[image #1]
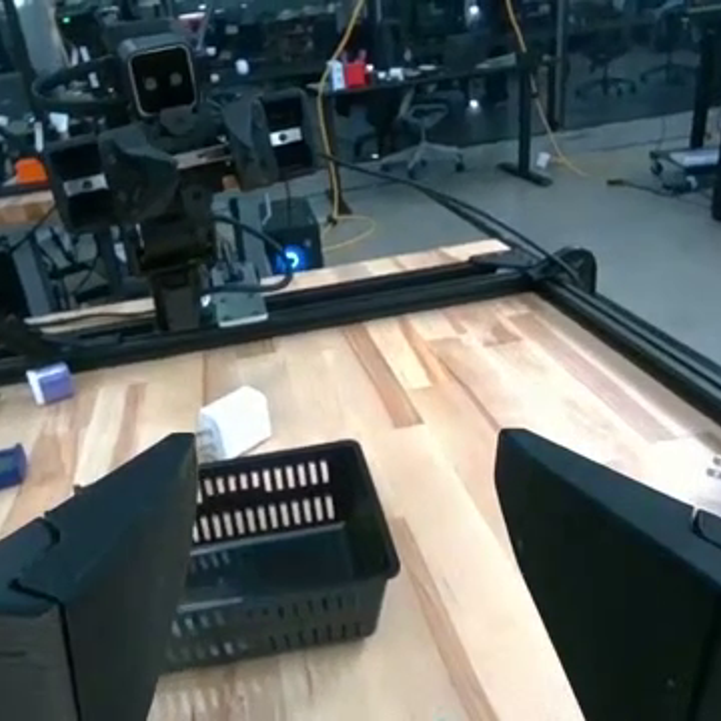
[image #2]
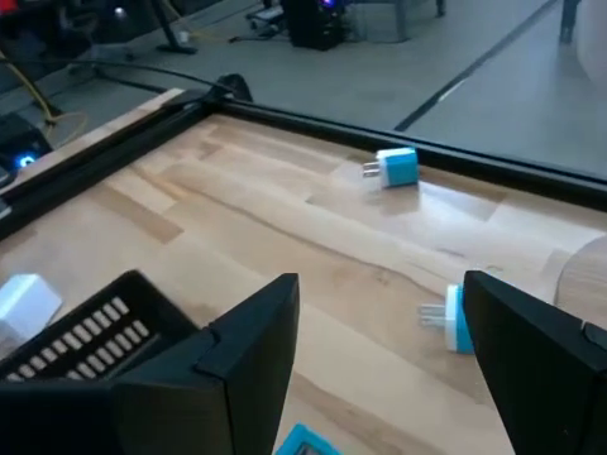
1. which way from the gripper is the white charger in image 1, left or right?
left
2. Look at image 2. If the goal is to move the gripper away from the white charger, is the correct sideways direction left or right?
right
